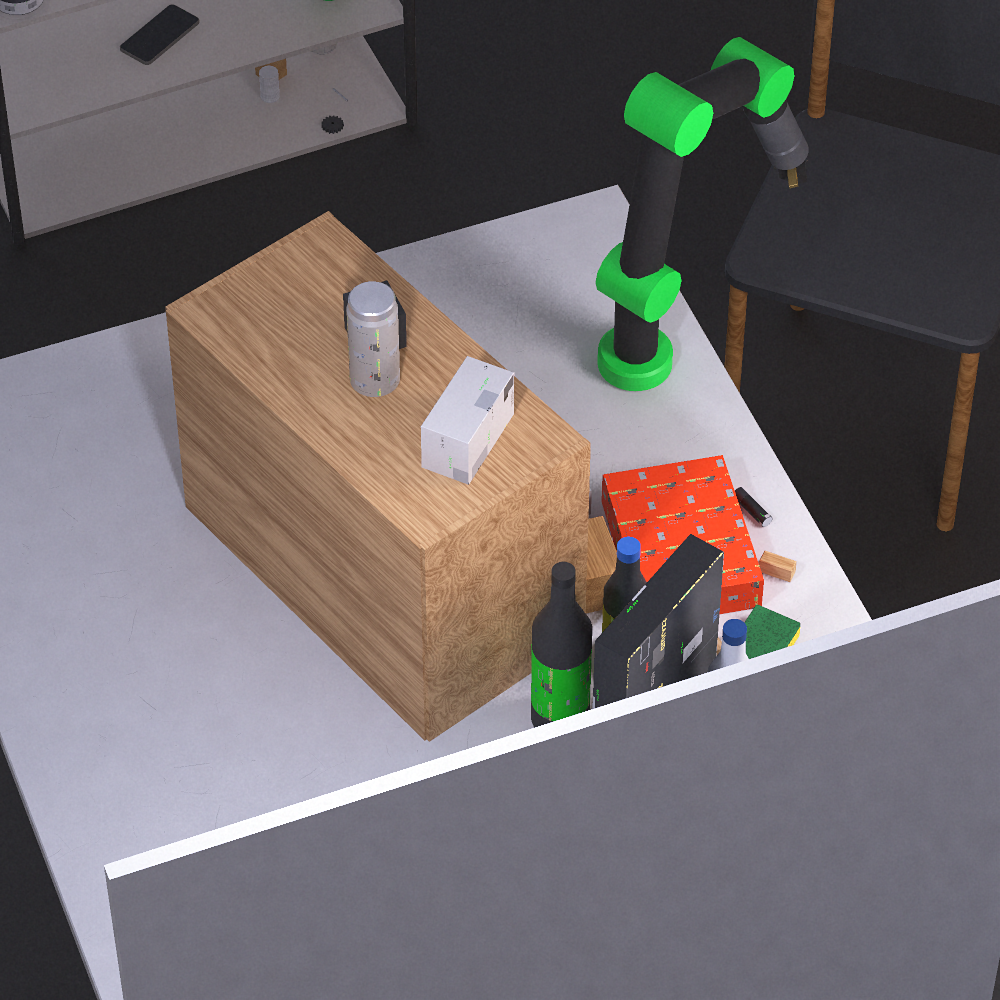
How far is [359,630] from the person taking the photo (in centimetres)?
469.0

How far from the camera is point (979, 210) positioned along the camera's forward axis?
5817 millimetres

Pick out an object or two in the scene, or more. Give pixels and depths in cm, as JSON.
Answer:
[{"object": "battery", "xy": [753, 507], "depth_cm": 493.4}, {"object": "bottle", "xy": [560, 653], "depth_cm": 456.5}]

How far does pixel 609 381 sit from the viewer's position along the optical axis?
16.711 feet

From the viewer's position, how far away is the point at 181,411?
4791mm

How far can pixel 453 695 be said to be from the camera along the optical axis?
183.95 inches

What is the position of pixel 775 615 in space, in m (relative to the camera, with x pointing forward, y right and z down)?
(4.803, 0.362, 0.152)

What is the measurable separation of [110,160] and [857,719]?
270.2cm

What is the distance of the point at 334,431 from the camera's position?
4526mm

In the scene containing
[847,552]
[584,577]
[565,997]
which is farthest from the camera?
[847,552]

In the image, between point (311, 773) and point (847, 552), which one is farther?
point (847, 552)

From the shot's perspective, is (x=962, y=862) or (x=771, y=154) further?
(x=771, y=154)

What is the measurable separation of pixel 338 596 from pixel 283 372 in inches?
12.10

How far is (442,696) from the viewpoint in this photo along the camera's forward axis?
15.271ft

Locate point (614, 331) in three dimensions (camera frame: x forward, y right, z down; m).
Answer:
(5.067, 0.159, -0.234)

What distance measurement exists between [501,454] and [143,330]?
85.4 cm

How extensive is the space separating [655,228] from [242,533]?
2.251 feet

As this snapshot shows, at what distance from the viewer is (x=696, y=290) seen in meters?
6.33
